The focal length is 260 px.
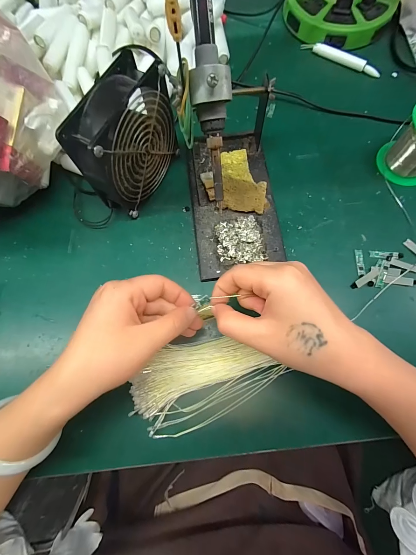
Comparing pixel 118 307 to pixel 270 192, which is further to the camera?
pixel 270 192

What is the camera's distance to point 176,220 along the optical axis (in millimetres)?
326

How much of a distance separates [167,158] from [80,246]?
154 millimetres

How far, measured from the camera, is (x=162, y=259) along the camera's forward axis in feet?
1.025

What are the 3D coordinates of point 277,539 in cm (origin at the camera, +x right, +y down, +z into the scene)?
(6.5, 24.3, 24.0)

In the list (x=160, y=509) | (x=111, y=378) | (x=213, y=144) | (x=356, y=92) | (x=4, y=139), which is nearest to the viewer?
(x=111, y=378)

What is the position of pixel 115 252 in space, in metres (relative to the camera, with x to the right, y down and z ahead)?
(-0.114, -0.031, 0.319)

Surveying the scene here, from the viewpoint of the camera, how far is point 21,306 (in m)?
0.300

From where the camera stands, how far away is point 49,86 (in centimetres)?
28.4

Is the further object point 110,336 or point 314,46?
point 314,46

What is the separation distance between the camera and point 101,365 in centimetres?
17.5

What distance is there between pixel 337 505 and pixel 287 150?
45.2 centimetres

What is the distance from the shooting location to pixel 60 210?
12.79 inches

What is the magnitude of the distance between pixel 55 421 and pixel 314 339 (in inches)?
7.28

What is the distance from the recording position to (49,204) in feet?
1.068

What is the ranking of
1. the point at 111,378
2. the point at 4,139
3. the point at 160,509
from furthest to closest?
the point at 160,509, the point at 4,139, the point at 111,378

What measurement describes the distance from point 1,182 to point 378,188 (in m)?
0.435

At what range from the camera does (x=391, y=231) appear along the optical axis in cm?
31.4

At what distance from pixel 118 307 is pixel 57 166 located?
0.836 feet

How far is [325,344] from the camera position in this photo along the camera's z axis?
0.175m

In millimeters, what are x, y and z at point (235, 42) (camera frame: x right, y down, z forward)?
(42, -352, 389)

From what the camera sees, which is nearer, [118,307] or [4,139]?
[118,307]

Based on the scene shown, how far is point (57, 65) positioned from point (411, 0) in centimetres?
47.7
